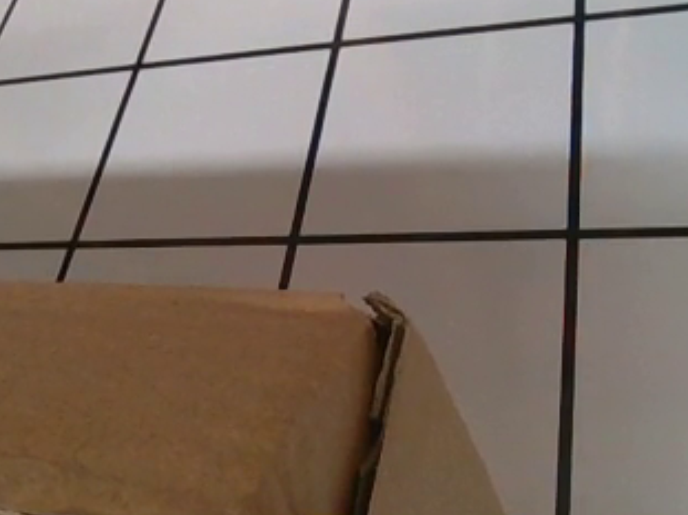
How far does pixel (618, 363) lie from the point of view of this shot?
269 mm
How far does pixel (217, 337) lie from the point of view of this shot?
107 mm
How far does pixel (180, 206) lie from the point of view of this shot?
353 mm
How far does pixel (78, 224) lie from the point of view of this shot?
365 mm
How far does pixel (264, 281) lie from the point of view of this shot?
322 mm
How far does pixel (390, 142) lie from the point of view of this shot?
340 mm
